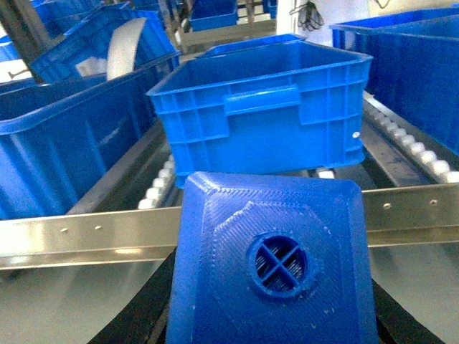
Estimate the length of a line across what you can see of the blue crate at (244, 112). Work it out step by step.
Physical size ≈ 28.5 cm
Opposite edges: (163, 123), (361, 97)
Size in the image = √((361 - 163)² + (123 - 97)²) = 200 px
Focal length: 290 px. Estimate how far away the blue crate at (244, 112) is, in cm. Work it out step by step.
Distance from the camera = focal length · physical size / size in the image = 290 · 28.5 / 200 = 41.3 cm
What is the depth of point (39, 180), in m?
0.42
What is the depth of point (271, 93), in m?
0.38
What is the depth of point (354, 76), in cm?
38.9
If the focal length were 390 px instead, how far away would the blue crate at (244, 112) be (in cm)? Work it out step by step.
Distance from the camera = focal length · physical size / size in the image = 390 · 28.5 / 200 = 55.6 cm
